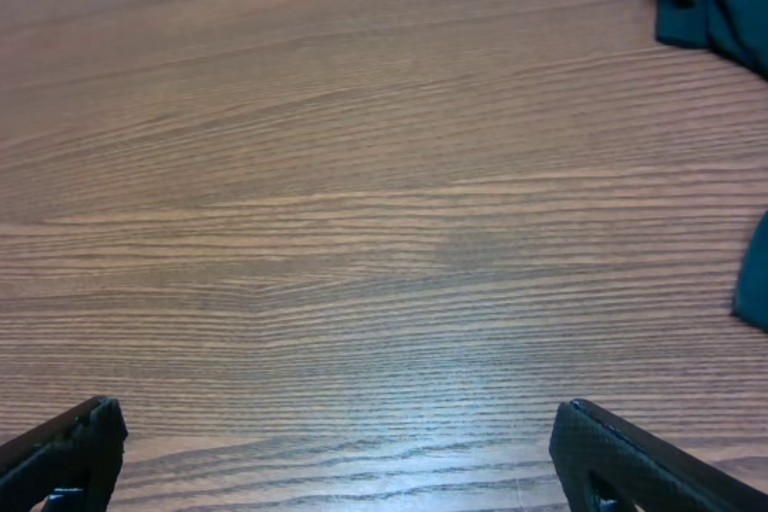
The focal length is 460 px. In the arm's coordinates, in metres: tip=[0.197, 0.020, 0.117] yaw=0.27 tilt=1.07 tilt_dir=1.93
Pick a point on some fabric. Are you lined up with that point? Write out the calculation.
Fabric: at (765, 286)
Going straight down, the gripper lands at: (387, 511)
Error right in the image ~ 0.188 m
Error up in the image ~ 0.091 m
Image right, in the arm's axes = (cos(yaw), sin(yaw)) = (cos(0.27), sin(0.27)) = (0.964, 0.267)
Image up, in the arm's axes = (-sin(yaw), cos(yaw)) = (-0.267, 0.964)
Move = error right * image right + error up * image up = 0.188 * (0.964, 0.267) + 0.091 * (-0.267, 0.964) = (0.157, 0.138) m
New position = tip + move = (0.197, 0.020) + (0.157, 0.138) = (0.354, 0.158) m
Distance to move = sqrt(0.157**2 + 0.138**2) = 0.209 m
Lined up (within 0.02 m)? 0.209 >= 0.02, so no
